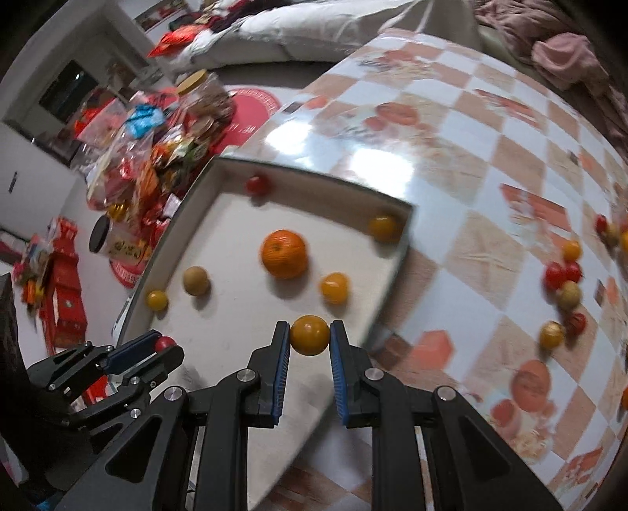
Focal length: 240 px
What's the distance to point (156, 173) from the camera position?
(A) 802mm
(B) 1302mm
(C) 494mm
C
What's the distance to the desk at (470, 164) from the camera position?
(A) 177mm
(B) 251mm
A
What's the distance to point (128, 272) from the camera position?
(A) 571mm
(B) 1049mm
A
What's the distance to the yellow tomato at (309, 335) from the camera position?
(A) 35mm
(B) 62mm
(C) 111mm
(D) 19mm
C
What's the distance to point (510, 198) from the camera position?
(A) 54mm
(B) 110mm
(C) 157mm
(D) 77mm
C
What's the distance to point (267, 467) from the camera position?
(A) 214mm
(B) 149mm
B
